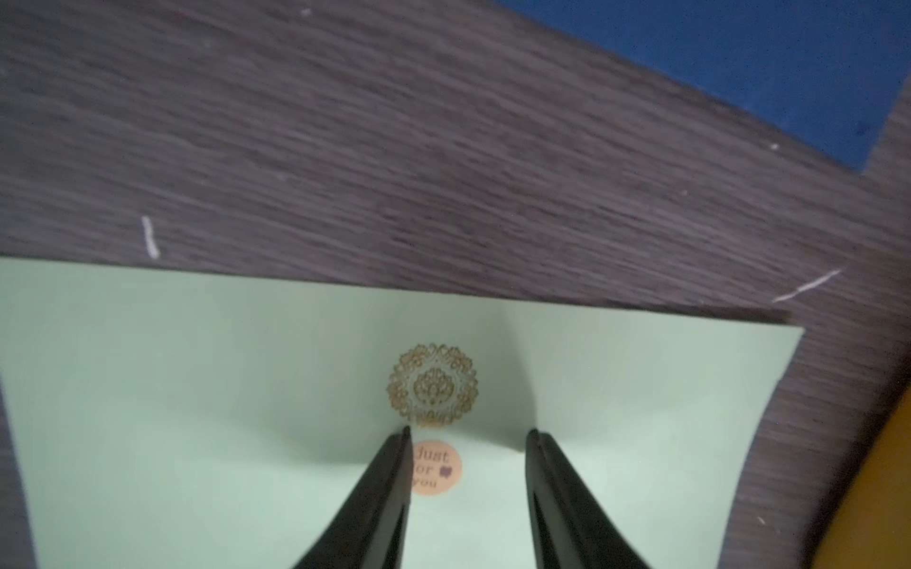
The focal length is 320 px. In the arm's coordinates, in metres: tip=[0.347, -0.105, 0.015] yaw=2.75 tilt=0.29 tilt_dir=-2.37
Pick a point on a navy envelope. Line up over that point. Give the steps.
Navy envelope: at (739, 64)
Where the gripper would land: (460, 447)
Gap right in the image: about 0.071 m
Gap up in the image: about 0.102 m
Image right, in the arm's axes = (cos(yaw), sin(yaw)) = (cos(2.75), sin(2.75)) = (-0.924, 0.382)
Image up, in the arm's axes = (-sin(yaw), cos(yaw)) = (-0.382, -0.924)
Move = gap right * image right + gap up * image up = 0.071 * (-0.924, 0.382) + 0.102 * (-0.382, -0.924) = (-0.105, -0.067) m
Target = tip + move = (0.347, -0.105) + (-0.105, -0.067) = (0.242, -0.172) m
Distance to move = sqrt((-0.105)^2 + (-0.067)^2) = 0.125 m
Lined up to begin with (within 0.02 m)? 0.125 >= 0.02, so no
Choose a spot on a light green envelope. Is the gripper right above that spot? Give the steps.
Light green envelope: at (197, 394)
Where the gripper would land: (460, 447)
Gap right in the image: about -0.072 m
Gap up in the image: about 0.022 m
Image right, in the arm's axes = (cos(yaw), sin(yaw)) = (cos(2.75), sin(2.75)) = (-0.924, 0.382)
Image up, in the arm's axes = (-sin(yaw), cos(yaw)) = (-0.382, -0.924)
Move = gap right * image right + gap up * image up = -0.072 * (-0.924, 0.382) + 0.022 * (-0.382, -0.924) = (0.058, -0.048) m
Target = tip + move = (0.347, -0.105) + (0.058, -0.048) = (0.405, -0.153) m
Distance to move = sqrt(0.058^2 + (-0.048)^2) = 0.075 m
Lined up (within 0.02 m)? 0.075 >= 0.02, so no
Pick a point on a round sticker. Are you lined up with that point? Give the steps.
Round sticker: at (437, 468)
Where the gripper would land: (460, 447)
Gap right in the image: about -0.007 m
Gap up in the image: about -0.006 m
Image right, in the arm's axes = (cos(yaw), sin(yaw)) = (cos(2.75), sin(2.75)) = (-0.924, 0.382)
Image up, in the arm's axes = (-sin(yaw), cos(yaw)) = (-0.382, -0.924)
Move = gap right * image right + gap up * image up = -0.007 * (-0.924, 0.382) + (-0.006) * (-0.382, -0.924) = (0.009, 0.003) m
Target = tip + move = (0.347, -0.105) + (0.009, 0.003) = (0.356, -0.102) m
Distance to move = sqrt(0.009^2 + 0.003^2) = 0.009 m
Lined up (within 0.02 m)? 0.009 < 0.02, so yes
